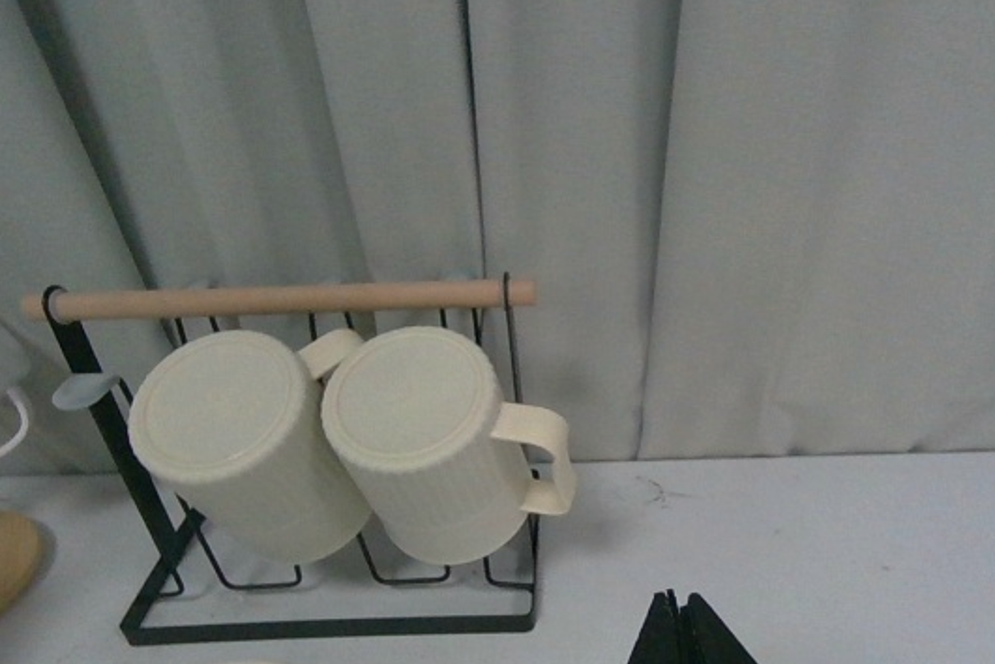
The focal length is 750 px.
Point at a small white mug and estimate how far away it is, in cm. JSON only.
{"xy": [426, 436], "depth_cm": 30.1}
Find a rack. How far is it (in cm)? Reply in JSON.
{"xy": [177, 539], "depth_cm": 44.4}
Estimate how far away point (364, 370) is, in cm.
31.9
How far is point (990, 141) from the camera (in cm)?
38.0
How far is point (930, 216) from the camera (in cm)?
40.5
